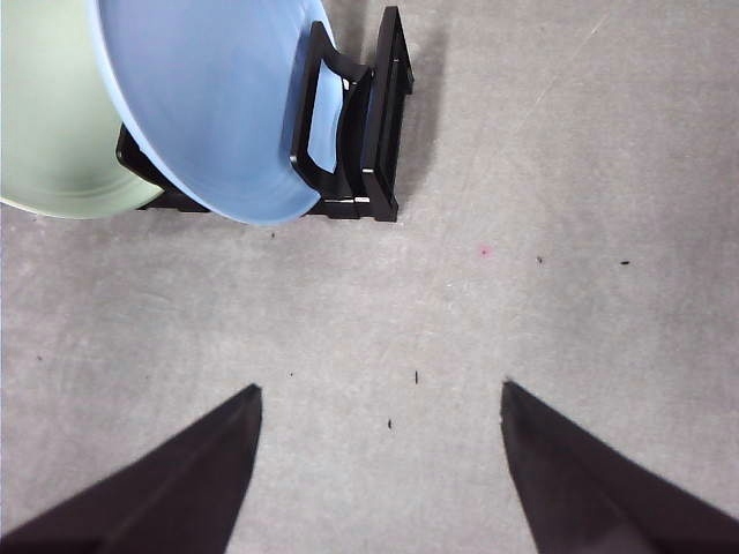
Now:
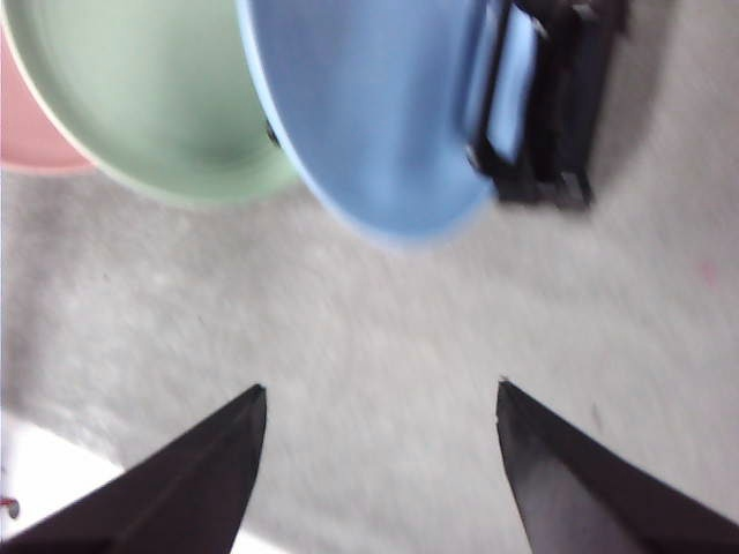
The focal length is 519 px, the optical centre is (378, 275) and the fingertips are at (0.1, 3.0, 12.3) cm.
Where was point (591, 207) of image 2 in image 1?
[398, 217]
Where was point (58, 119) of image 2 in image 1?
out of view
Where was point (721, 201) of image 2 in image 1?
[489, 204]
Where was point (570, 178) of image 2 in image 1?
[376, 186]
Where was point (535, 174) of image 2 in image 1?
[352, 191]
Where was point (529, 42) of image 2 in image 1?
[340, 93]
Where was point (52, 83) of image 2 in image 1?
out of view
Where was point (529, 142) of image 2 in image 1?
[345, 165]
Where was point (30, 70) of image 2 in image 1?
out of view
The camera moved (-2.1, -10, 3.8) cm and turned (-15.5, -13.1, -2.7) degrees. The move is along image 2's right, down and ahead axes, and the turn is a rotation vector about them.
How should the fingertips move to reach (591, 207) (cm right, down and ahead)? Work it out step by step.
In image 1: (398, 217)
Lens distortion: small
Corrected for the turn = (398, 217) rotated by (15.5, 13.1, 2.7) degrees = (533, 65)
Shift in y = 65 - 207 = -142 px
Pixels from centre = 65 - 275 = -210 px
Depth = (focal length × move down - pixels from centre × move ahead) / shift = (519 × (-10) - (-210) × 3.8) / (-142) = (-5190 - (-798)) / (-142) = -4392 / (-142) = 30.9 cm
Right of the camera = (x - centre x) × depth / focal length = (591 - 378) × 30.9 / 519 = 12.7 cm
Down from the camera = (y - centre y) × depth / focal length = (207 - 275) × 30.9 / 519 = -4.0 cm
Offset = (right, down, depth) - fingertips = (12.7, -4.0, 30.9) - (0.1, 3.0, 12.3) = (12.6, -7.0, 18.6) cm
Between the fingers? no
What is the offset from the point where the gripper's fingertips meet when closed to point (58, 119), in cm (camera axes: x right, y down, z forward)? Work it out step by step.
In image 1: out of view, so can't triangulate
Depth by eye ≈ 26.2 cm
Right of the camera = (x - centre x) × depth / focal length = (58 - 378) × 26.2 / 519 = -16.2 cm
Down from the camera = (y - centre y) × depth / focal length = (119 - 275) × 26.2 / 519 = -7.9 cm
Offset = (right, down, depth) - fingertips = (-16.2, -7.9, 26.2) - (0.1, 3.0, 12.3) = (-16.3, -10.9, 13.9) cm
Between the fingers? no
